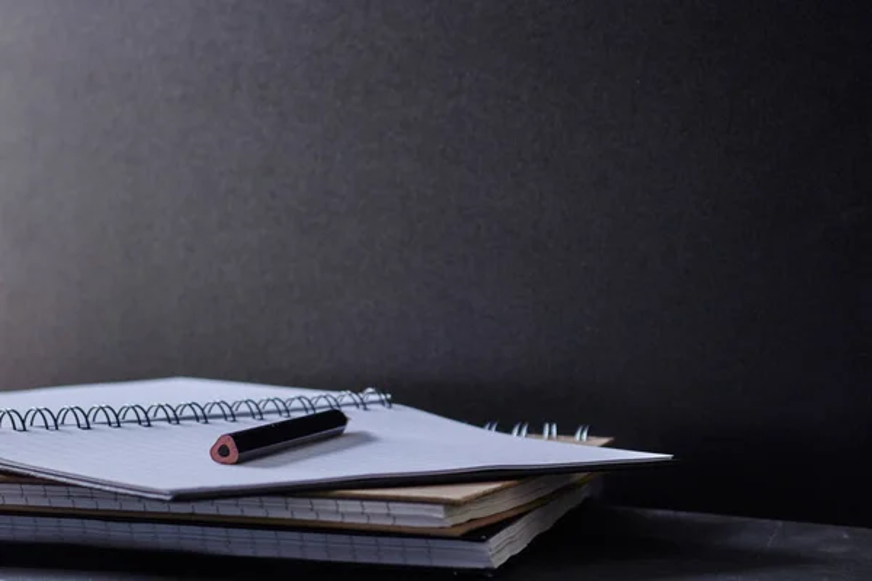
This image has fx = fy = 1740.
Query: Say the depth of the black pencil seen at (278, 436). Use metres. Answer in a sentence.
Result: From where the picture was taken, the black pencil seen at (278, 436) is about 0.654 metres away.
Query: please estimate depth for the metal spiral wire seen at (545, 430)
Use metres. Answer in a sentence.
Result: The range from the camera to the metal spiral wire seen at (545, 430) is 0.737 metres.
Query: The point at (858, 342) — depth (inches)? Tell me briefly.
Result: The depth of the point at (858, 342) is 27.7 inches.
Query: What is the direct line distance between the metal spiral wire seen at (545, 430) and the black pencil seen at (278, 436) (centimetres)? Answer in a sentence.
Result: The estimated distance from the black pencil seen at (278, 436) to the metal spiral wire seen at (545, 430) is 13.5 centimetres.
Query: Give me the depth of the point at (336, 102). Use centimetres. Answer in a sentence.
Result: The range from the camera to the point at (336, 102) is 81.5 centimetres.
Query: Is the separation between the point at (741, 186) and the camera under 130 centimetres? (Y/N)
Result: Y.
